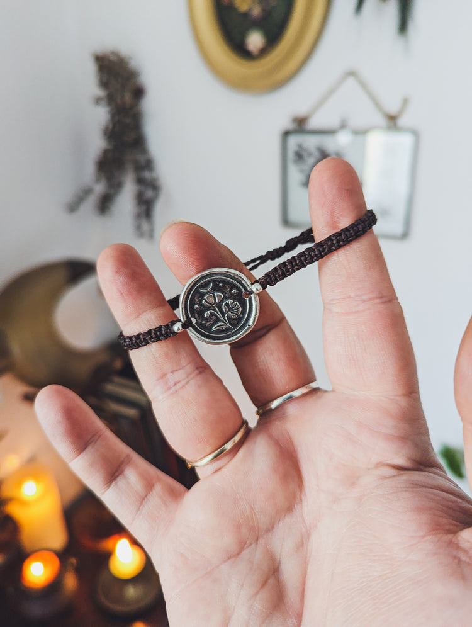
1. I'm about to grab the silver coin pendant. How wide is it in centimetres? A rough figure will do.
Just about 2 centimetres.
2. Can you estimate how long the macrame bracelet is in centimetres? A rough figure will do.
It measures roughly 7 centimetres.
3. Depth estimate for the silver coin pendant, please. I need it in centimetres. A rough figure will do.
Roughly 15 centimetres.
